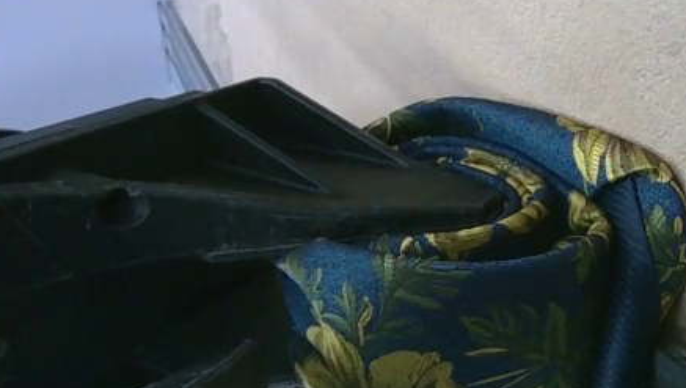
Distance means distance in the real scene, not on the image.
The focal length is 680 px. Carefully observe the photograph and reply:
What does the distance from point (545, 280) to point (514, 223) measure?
17 millimetres

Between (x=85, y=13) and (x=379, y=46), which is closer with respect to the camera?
(x=379, y=46)

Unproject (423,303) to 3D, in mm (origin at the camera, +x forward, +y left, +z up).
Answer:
(129, -15, -21)

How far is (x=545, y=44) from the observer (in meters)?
0.155

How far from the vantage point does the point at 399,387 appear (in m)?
0.138

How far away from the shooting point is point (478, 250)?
0.134 metres

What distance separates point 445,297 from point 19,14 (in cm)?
71.4

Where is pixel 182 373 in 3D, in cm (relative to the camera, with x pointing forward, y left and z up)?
(11.8, 2.5, -2.9)

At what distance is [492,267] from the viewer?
0.411ft

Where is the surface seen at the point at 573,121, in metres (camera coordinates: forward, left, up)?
(0.149, -0.053, 0.016)

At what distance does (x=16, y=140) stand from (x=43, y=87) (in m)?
0.664

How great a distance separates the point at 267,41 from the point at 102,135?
25.1 cm

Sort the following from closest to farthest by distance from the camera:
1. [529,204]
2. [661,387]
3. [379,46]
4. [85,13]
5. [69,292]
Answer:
[661,387], [529,204], [69,292], [379,46], [85,13]

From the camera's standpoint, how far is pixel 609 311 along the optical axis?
13.1 centimetres

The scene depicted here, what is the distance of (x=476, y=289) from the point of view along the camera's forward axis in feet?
0.413

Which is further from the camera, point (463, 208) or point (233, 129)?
point (233, 129)

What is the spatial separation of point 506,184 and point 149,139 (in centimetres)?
8.6

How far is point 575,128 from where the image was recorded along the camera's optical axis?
146 millimetres

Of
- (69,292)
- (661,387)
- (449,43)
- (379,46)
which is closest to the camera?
(661,387)

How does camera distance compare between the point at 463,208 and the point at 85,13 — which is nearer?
the point at 463,208

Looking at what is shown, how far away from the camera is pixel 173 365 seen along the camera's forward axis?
181mm

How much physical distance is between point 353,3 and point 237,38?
0.236m

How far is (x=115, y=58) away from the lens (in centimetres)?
78.6
